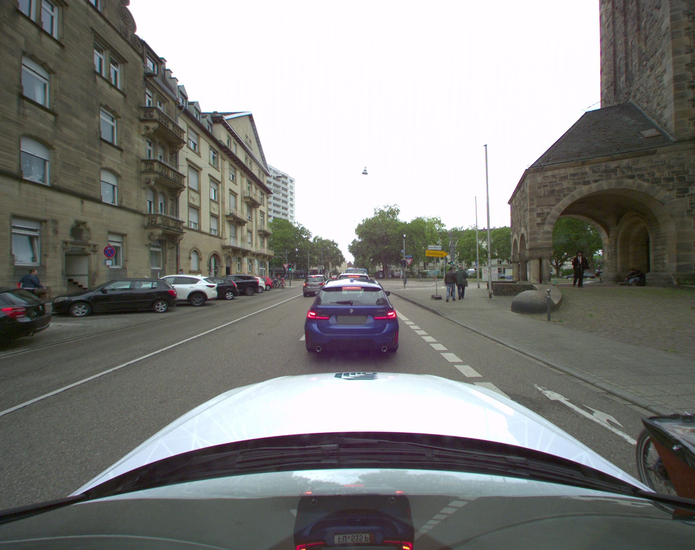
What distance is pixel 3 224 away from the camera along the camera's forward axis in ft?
34.9

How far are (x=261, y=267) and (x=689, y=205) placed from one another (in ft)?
138

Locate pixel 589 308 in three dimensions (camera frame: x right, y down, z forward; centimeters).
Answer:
(793, 114, 868)

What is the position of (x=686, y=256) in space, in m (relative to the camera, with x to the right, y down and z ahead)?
(14.69, -0.72, 11.42)

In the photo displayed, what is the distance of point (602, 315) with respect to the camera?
25.3 feet

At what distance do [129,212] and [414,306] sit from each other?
18.6 m

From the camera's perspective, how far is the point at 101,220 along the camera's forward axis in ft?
48.6

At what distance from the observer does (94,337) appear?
7.26 m

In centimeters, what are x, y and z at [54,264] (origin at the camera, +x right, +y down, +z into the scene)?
(-1421, -43, 1241)

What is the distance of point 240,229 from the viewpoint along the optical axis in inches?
1315

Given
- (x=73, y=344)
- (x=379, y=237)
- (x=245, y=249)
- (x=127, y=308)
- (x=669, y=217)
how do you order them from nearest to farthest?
(x=73, y=344) < (x=127, y=308) < (x=669, y=217) < (x=245, y=249) < (x=379, y=237)

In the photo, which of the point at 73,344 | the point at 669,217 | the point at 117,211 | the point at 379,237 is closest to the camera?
the point at 73,344

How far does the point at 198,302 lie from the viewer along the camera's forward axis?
45.7 feet

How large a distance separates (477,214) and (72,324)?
25.2 metres

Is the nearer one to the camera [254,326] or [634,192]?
[254,326]

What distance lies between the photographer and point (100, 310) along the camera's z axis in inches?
405

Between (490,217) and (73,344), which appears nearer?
(73,344)

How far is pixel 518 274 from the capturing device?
19223mm

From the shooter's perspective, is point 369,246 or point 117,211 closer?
point 117,211

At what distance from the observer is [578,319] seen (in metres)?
7.51

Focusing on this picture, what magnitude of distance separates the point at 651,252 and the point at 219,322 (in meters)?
20.3

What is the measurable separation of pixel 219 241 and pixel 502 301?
27.0 meters

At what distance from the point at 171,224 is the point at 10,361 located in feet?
53.2
